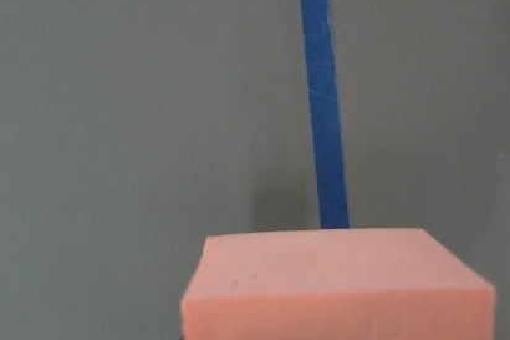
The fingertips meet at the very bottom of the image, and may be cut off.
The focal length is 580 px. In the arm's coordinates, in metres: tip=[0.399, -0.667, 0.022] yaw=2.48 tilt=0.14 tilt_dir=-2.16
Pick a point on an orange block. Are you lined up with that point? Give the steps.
Orange block: at (331, 325)
Going straight down, the gripper lands at: (323, 333)
Error right in the image ≈ 0.000 m
Error up in the image ≈ 0.018 m
Image right, in the arm's axes = (cos(yaw), sin(yaw)) = (cos(2.48), sin(2.48)) = (-0.789, 0.614)
Image up, in the arm's axes = (-sin(yaw), cos(yaw)) = (-0.614, -0.789)
Move = error right × image right + error up × image up = 0.000 × (-0.789, 0.614) + 0.018 × (-0.614, -0.789) = (-0.011, -0.014) m
Goal = tip + move = (0.399, -0.667) + (-0.011, -0.014) = (0.388, -0.681) m
Distance to move = √((-0.011)² + (-0.014)²) = 0.018 m
Lined up (within 0.02 m)? 0.018 < 0.02, so yes
